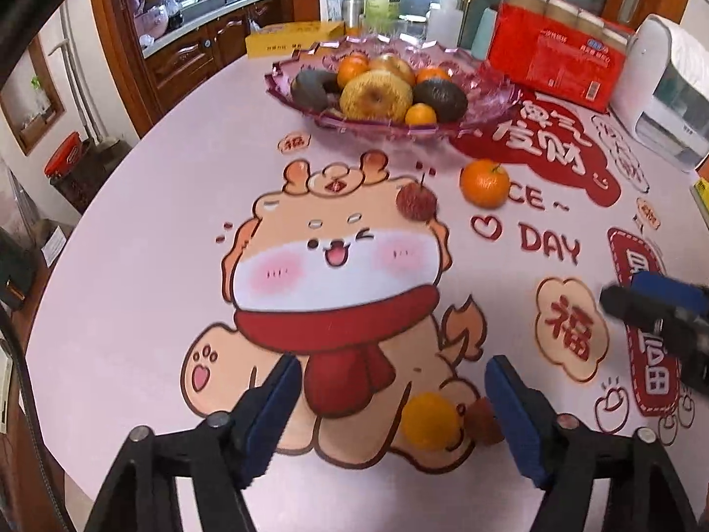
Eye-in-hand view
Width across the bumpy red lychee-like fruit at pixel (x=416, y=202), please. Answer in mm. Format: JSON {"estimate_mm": 33}
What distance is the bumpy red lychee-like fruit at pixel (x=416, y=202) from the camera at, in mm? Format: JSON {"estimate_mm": 230}
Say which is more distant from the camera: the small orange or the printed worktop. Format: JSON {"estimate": "printed worktop"}
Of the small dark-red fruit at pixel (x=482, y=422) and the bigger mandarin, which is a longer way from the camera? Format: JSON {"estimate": "bigger mandarin"}
